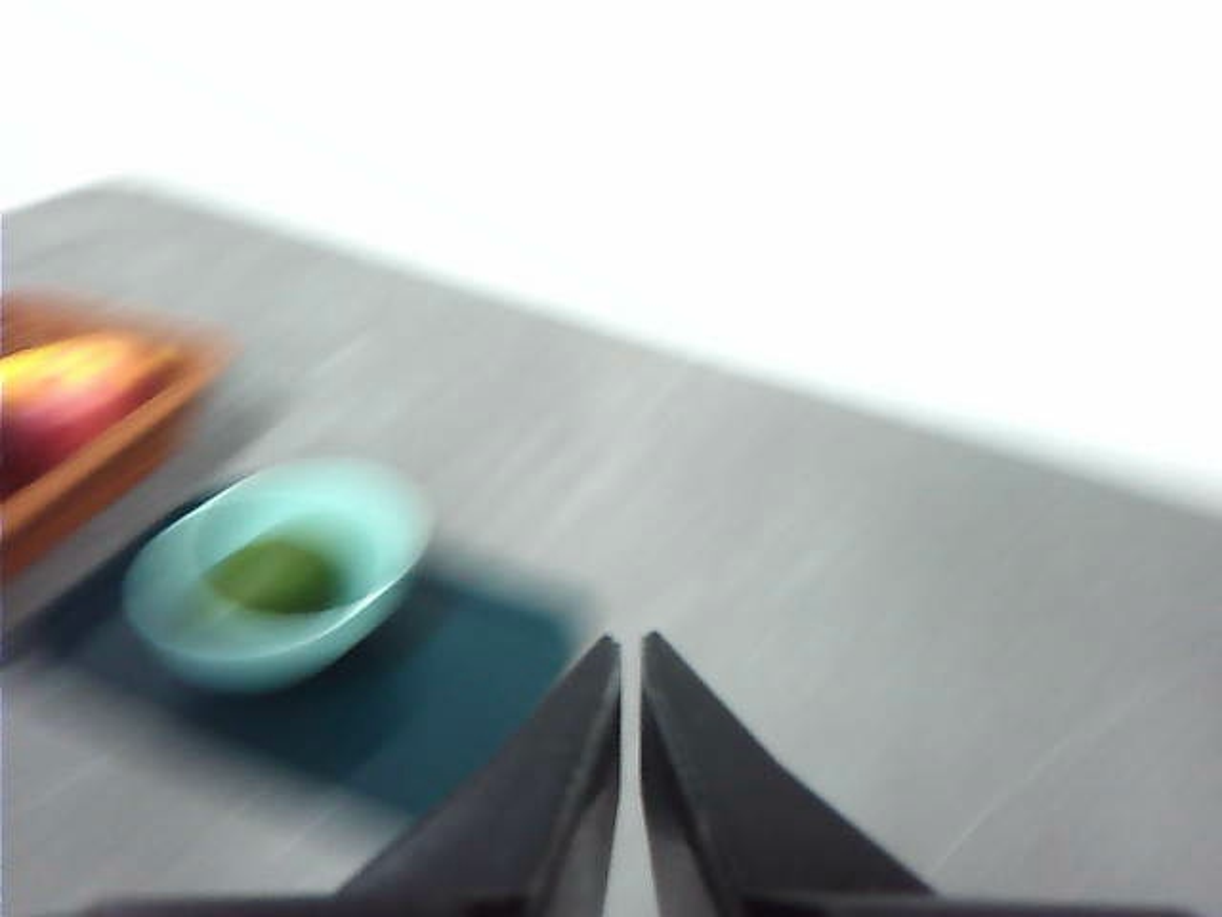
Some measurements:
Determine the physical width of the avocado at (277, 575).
The width across the avocado at (277, 575) works out to 4.1cm.
